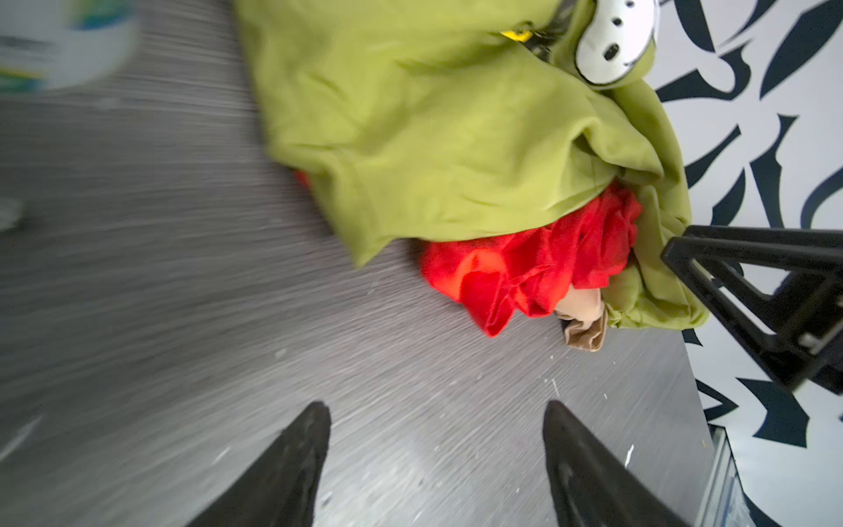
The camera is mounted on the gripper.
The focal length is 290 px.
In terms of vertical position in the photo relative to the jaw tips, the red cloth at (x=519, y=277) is further up.
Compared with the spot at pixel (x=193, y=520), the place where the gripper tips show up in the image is higher.
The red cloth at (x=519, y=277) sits 5.6 in from the gripper's fingertips.
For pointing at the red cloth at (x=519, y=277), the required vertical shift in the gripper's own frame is down.
